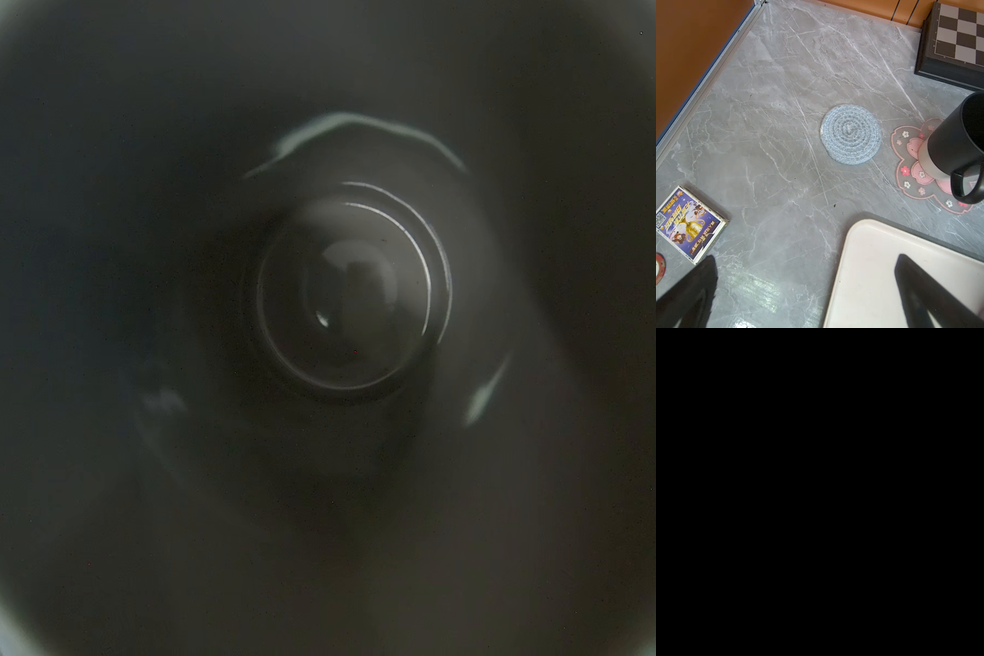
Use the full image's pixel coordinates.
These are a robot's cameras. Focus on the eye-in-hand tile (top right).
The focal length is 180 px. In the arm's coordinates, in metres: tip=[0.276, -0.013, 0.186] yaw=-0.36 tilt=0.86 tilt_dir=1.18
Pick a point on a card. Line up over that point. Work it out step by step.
Card: at (688, 224)
Going straight down, the gripper lands at: (800, 252)
Gap right in the picture ≈ -0.152 m
Gap up in the picture ≈ 0.035 m
Picture right, in the arm's axes = (cos(yaw), sin(yaw)) = (cos(-0.36), sin(-0.36)) = (0.936, -0.352)
Picture up, in the arm's axes = (-sin(yaw), cos(yaw)) = (0.352, 0.936)
Move = gap right · picture right + gap up · picture up = -0.152 · (0.936, -0.352) + 0.035 · (0.352, 0.936) = (-0.130, 0.086) m
Target = tip + move = (0.276, -0.013) + (-0.130, 0.086) = (0.146, 0.073) m
Distance to move = √((-0.130)² + 0.086²) = 0.156 m
Lined up already (within 0.02 m)? 0.156 ≥ 0.02, so no
